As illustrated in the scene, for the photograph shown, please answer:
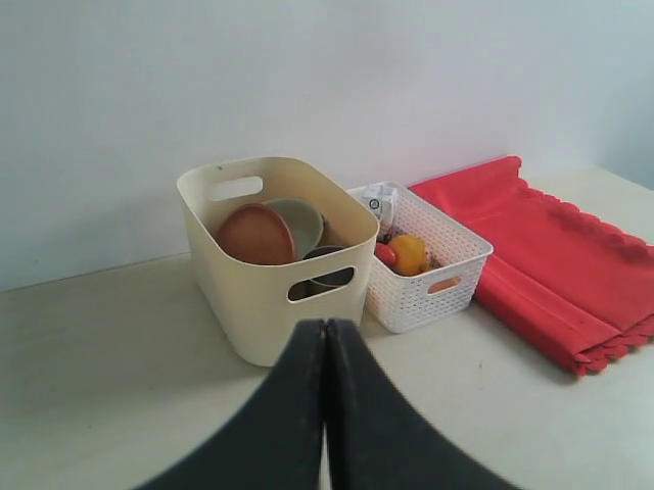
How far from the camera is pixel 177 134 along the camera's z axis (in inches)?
25.16

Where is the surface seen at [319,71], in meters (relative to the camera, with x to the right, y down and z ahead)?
(-0.008, -0.204, 0.684)

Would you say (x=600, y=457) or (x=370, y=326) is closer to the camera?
(x=600, y=457)

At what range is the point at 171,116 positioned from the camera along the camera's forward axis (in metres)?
0.625

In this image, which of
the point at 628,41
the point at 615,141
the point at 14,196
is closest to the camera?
the point at 14,196

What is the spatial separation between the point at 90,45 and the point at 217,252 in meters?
0.272

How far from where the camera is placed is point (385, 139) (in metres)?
0.792

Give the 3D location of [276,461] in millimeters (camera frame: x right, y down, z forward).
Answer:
(-6, 30, 63)

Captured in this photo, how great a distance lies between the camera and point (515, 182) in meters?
0.919

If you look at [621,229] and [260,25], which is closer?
[260,25]

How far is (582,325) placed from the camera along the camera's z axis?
0.603 meters

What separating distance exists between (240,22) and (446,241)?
37.5 centimetres

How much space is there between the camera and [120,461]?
44.4 centimetres

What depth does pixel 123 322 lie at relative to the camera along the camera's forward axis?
1.957ft

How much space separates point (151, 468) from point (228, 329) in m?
0.155

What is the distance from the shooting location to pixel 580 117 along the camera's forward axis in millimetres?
975

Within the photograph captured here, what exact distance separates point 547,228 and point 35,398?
0.732 metres

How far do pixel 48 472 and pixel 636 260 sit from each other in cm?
75.9

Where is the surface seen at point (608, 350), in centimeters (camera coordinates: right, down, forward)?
(32.3, 14.6, 57.9)

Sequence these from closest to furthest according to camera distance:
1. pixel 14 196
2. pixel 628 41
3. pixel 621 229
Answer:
pixel 14 196 → pixel 621 229 → pixel 628 41

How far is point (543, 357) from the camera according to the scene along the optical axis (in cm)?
57.1

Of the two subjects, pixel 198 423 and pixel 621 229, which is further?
pixel 621 229

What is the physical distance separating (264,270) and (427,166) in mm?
485
